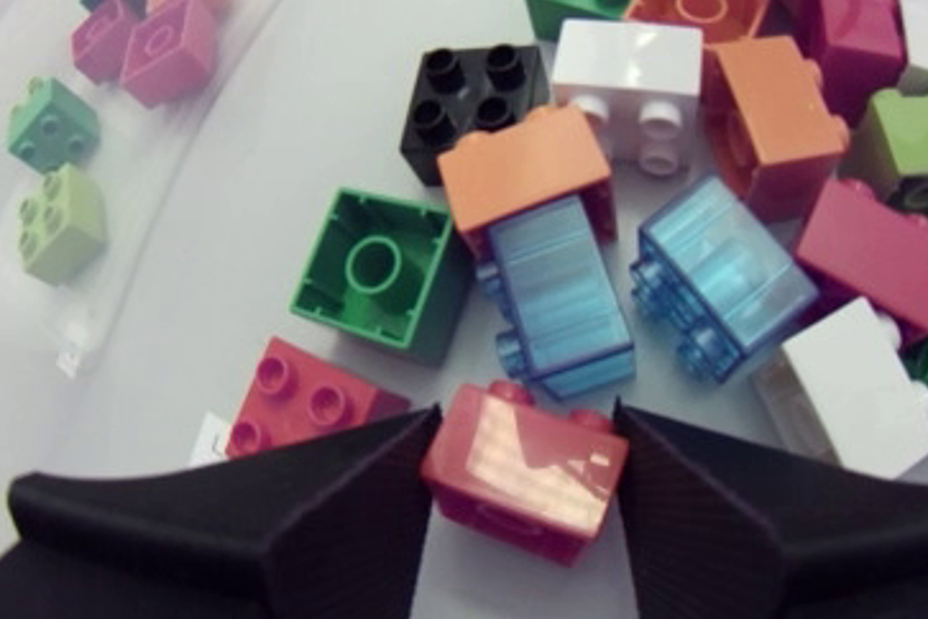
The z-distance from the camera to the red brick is 9cm.
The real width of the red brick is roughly 3cm.
